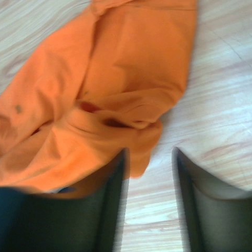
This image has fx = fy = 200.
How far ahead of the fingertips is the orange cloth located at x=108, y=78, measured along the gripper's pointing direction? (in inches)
4.9in
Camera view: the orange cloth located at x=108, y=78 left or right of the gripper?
Left
